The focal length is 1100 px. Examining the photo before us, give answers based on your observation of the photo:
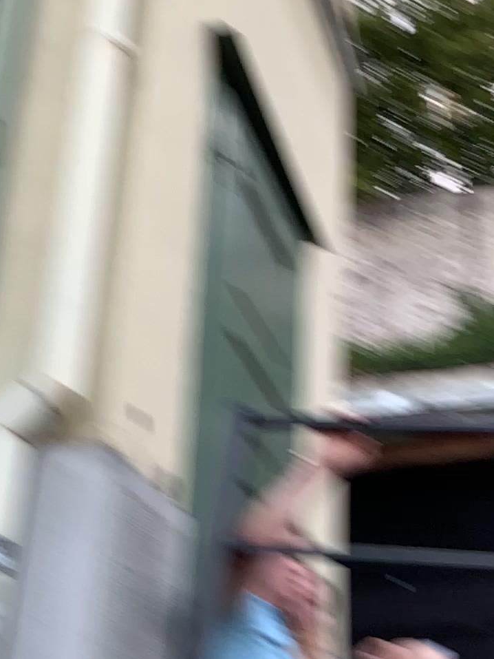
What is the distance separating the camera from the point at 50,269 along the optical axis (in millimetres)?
2694

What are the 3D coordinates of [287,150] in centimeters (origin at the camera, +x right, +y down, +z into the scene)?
(15, -65, 410)

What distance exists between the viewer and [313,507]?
2.48 m

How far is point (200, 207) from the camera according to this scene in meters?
3.14

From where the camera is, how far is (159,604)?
2440 mm

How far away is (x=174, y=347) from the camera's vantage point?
2.79m

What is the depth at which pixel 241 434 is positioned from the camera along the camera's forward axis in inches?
101

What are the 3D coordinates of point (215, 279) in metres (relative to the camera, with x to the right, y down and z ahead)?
(-0.09, -0.14, 3.18)

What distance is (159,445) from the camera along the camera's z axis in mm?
2595

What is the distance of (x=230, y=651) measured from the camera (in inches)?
100

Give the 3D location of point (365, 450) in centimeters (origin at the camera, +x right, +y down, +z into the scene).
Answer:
(27, 28, 252)

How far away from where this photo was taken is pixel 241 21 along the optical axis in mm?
3791
